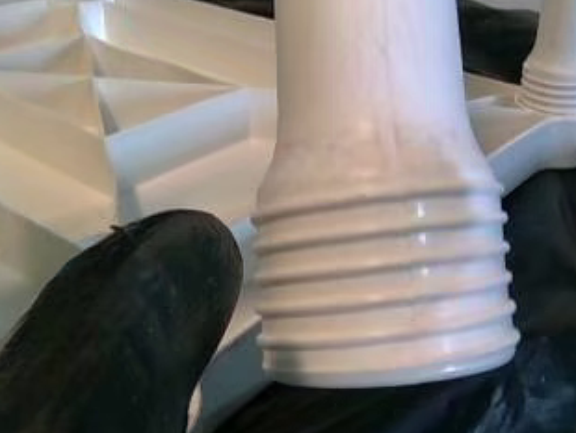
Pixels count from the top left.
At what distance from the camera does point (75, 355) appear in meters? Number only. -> 0.067
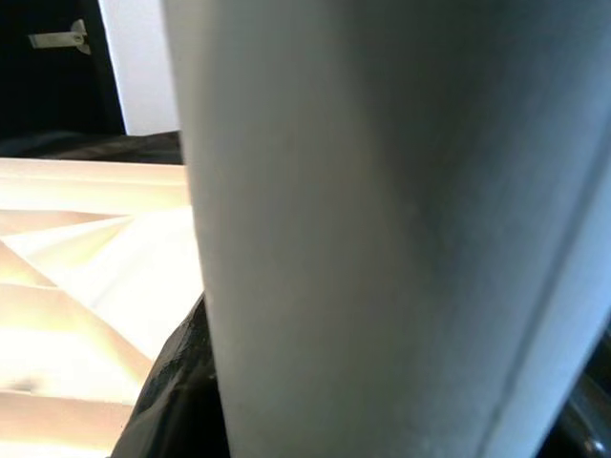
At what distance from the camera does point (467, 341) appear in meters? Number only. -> 0.057
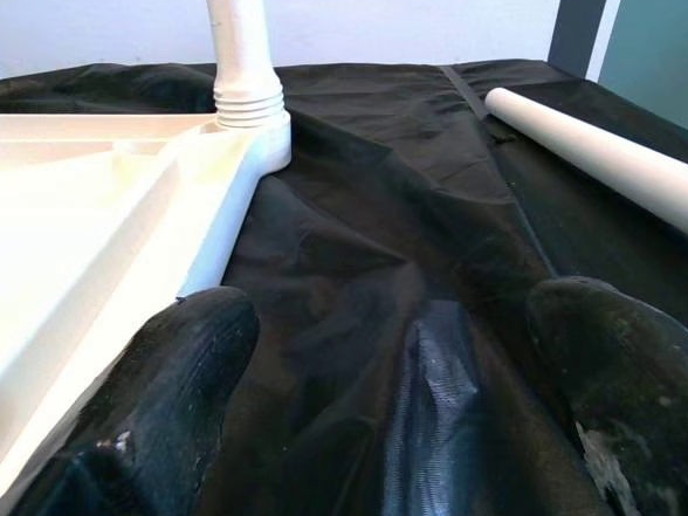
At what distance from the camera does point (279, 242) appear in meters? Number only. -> 0.243
